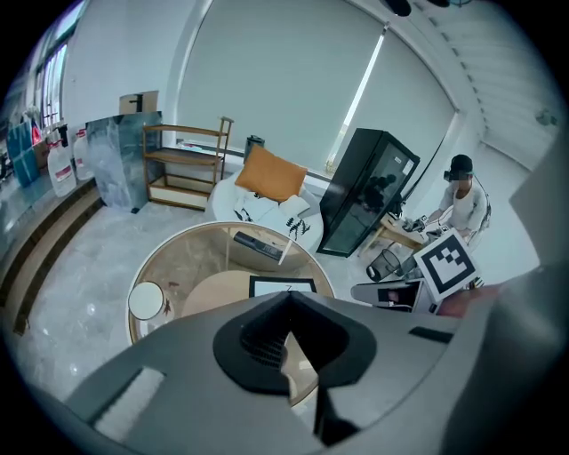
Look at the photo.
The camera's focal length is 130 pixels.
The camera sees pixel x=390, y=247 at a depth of 183.8 cm.
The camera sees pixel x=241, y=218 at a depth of 89.5 cm.
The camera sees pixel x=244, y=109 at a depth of 102.3 cm.
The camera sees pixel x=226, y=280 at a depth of 57.5 cm.
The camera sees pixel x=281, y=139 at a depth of 125.7 cm.
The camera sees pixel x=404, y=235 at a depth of 110.2 cm.
